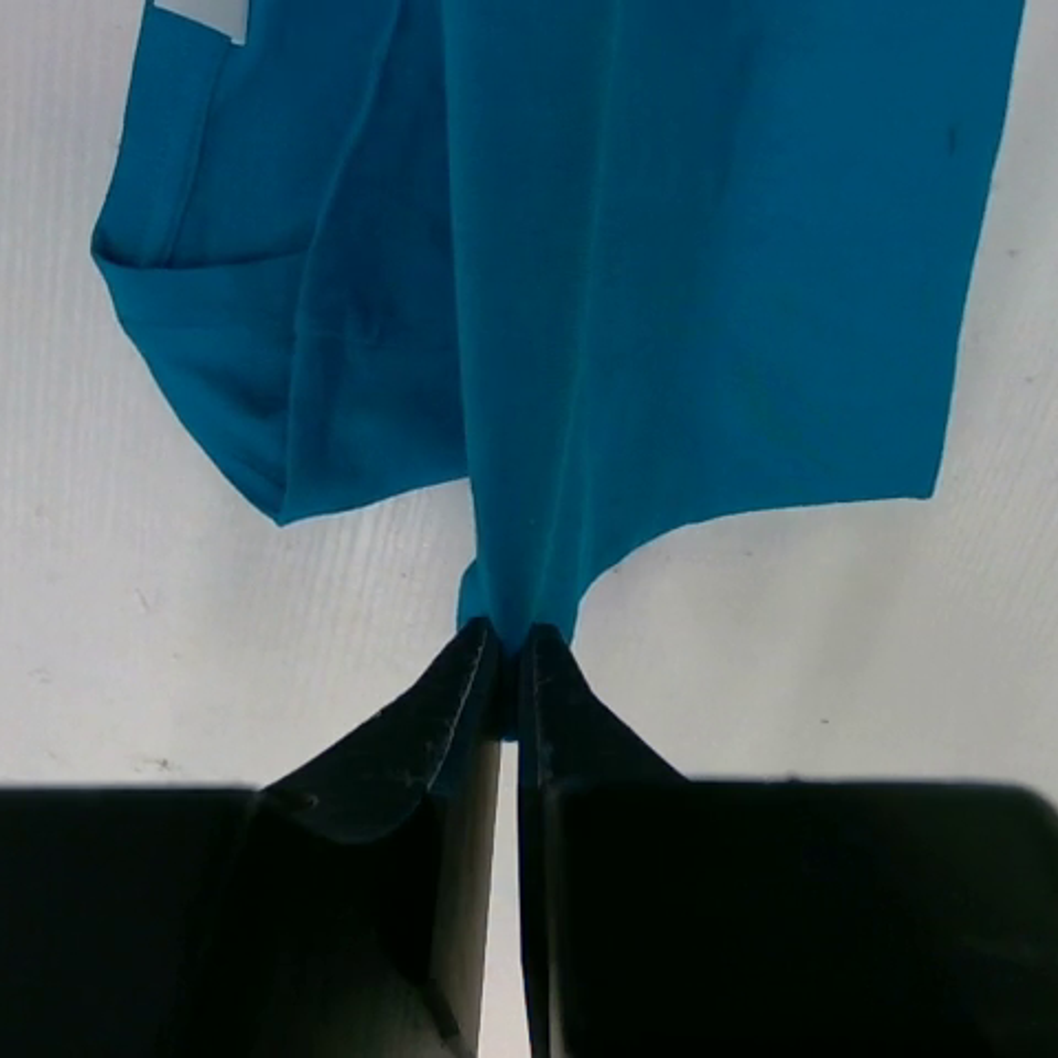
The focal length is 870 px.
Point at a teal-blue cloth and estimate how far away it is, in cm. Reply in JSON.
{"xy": [622, 263], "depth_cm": 22.4}
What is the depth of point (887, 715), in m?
0.304
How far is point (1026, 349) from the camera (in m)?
0.264
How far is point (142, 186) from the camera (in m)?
0.224
